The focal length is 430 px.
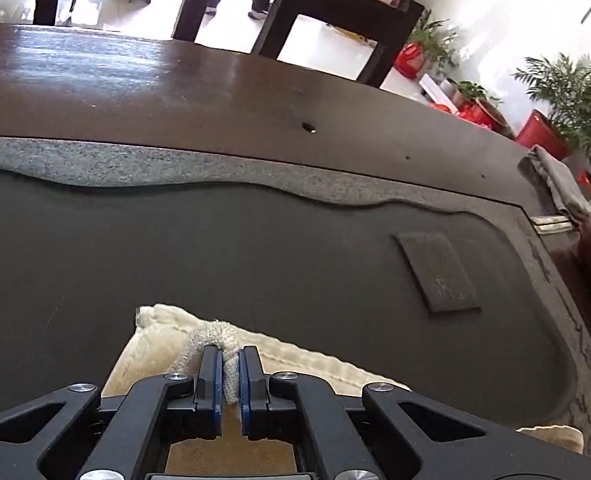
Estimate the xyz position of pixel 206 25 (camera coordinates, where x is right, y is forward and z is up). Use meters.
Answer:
(-0.456, 2.172, 1.198)

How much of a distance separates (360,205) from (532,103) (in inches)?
101.15

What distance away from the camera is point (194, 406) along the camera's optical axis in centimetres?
9.3

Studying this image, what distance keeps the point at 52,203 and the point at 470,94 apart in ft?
9.379

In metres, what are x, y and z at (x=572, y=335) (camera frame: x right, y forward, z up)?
(0.401, 0.516, -0.129)

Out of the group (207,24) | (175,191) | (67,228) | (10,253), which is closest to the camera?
(10,253)

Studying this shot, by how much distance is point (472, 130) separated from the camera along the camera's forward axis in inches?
30.52

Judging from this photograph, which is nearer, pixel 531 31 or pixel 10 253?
pixel 10 253

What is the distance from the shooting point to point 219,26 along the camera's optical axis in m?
2.224

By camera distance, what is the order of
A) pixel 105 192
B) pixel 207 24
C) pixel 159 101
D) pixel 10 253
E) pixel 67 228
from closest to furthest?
1. pixel 10 253
2. pixel 67 228
3. pixel 105 192
4. pixel 159 101
5. pixel 207 24

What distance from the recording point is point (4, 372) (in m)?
0.191

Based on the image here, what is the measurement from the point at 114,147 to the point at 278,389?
0.292 meters

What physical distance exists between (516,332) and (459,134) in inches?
15.64

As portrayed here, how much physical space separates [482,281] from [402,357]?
187 mm

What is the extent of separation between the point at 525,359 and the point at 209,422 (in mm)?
442

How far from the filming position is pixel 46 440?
0.062 meters

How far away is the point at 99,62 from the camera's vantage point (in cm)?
39.2

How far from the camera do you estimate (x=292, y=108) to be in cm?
49.2

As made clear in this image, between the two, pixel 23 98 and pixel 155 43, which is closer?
pixel 23 98

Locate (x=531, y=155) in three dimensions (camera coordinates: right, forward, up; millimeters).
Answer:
(541, 868, 189)

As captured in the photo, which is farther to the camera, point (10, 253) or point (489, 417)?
point (489, 417)

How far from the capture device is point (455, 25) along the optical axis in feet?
9.381

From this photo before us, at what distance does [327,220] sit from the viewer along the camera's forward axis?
39.9 cm
